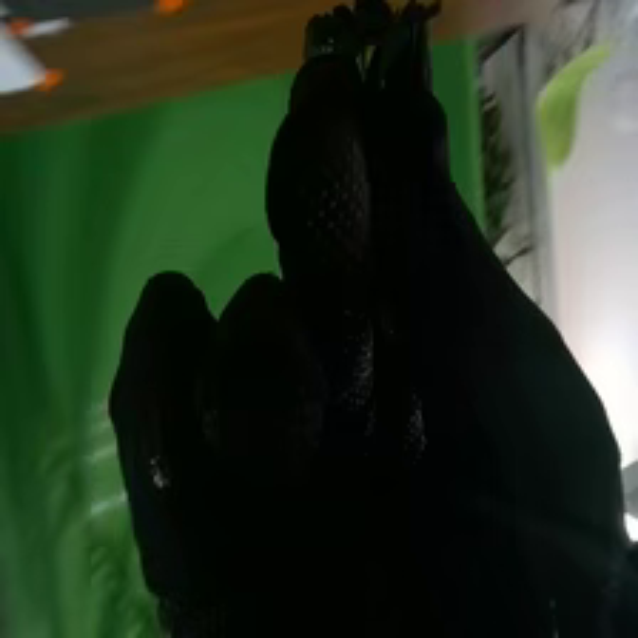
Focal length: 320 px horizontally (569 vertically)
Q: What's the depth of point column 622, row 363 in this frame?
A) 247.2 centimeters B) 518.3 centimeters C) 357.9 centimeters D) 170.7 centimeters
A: A
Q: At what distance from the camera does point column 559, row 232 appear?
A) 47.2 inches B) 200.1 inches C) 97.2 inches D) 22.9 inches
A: C
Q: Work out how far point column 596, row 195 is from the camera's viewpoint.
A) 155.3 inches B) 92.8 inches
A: B
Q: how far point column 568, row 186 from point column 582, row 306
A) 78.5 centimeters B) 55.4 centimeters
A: B
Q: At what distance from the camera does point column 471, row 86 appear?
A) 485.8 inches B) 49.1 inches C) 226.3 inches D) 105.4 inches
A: B
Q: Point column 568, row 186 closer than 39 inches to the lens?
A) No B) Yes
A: A
